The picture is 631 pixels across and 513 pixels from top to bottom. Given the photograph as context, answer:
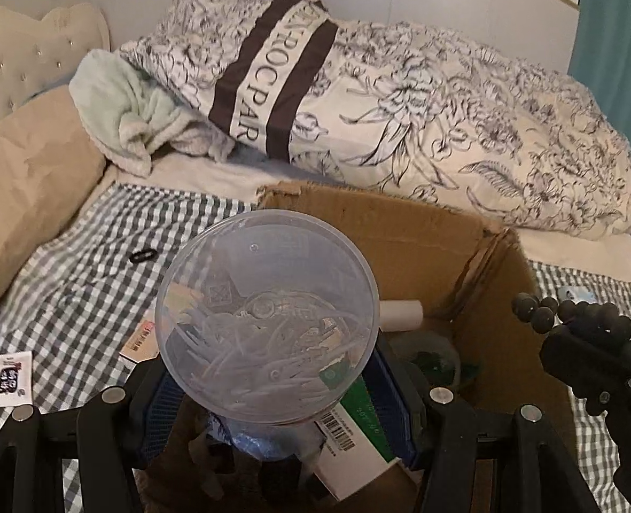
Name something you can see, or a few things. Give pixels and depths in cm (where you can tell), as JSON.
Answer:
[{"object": "clear plastic bottle", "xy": [266, 325]}, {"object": "sachet", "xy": [9, 375], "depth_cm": 21.1}]

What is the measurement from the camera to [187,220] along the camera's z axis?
43.4 cm

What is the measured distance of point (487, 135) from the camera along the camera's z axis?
1.506ft

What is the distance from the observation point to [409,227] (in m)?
0.282

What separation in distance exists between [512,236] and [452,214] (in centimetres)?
6.0

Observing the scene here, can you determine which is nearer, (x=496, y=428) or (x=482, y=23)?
(x=496, y=428)

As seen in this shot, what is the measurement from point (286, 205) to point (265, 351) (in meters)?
0.213

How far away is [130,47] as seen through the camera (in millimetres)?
472

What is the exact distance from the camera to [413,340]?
30.8cm

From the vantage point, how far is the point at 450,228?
274mm

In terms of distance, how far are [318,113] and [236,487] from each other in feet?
1.477

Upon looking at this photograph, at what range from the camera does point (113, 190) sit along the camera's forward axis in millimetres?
467

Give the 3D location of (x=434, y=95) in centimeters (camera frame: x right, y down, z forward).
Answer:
(19.9, -25.5, 46.3)

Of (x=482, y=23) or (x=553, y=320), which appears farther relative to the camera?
(x=482, y=23)

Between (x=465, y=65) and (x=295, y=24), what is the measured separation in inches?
14.04

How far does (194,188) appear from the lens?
0.517m

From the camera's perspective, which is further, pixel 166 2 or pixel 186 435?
pixel 166 2

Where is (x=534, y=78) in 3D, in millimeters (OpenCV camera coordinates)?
(560, -424, 592)
